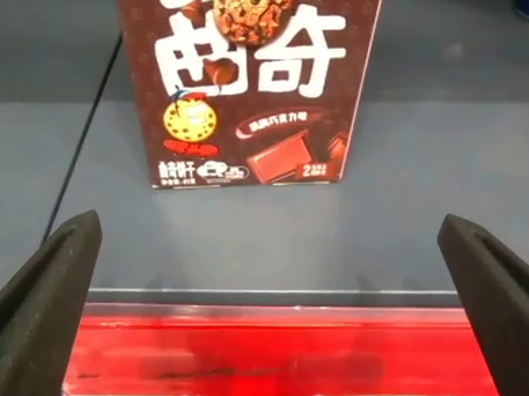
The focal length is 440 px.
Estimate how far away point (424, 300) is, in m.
0.17
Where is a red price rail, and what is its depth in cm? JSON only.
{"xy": [160, 353], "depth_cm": 17.5}
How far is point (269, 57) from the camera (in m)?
0.16
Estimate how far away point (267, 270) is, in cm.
18.2
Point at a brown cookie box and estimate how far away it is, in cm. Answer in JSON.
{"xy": [275, 89], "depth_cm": 17.1}
